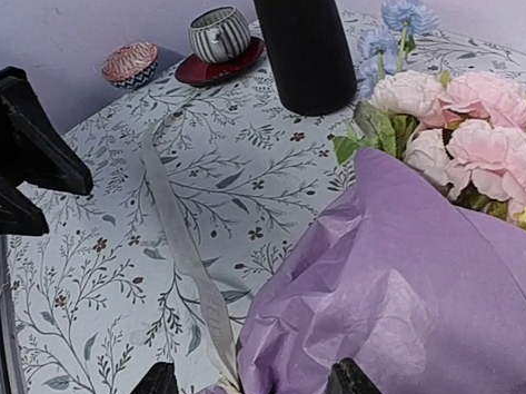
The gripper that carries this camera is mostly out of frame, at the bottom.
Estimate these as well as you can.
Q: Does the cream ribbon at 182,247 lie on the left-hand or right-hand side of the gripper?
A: I'm going with left.
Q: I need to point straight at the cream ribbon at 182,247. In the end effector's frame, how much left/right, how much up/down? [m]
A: Shift 0.062 m left and 0.117 m down.
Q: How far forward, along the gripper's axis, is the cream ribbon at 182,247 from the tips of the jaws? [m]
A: About 0.231 m along the axis.
